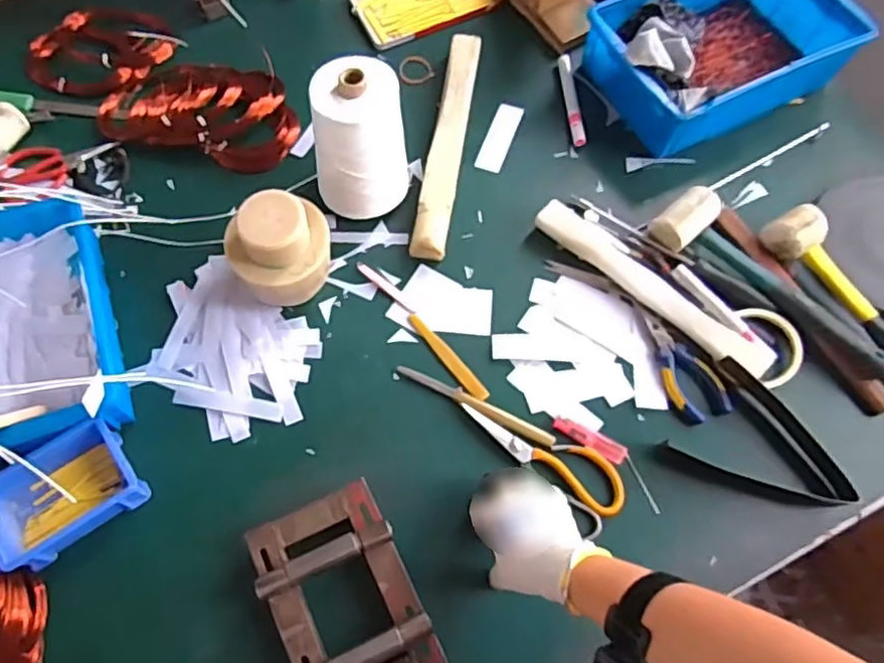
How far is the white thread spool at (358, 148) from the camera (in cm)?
73.4
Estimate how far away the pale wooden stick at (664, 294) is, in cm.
73.0
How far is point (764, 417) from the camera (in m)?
0.648
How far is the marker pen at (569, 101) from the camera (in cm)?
84.1
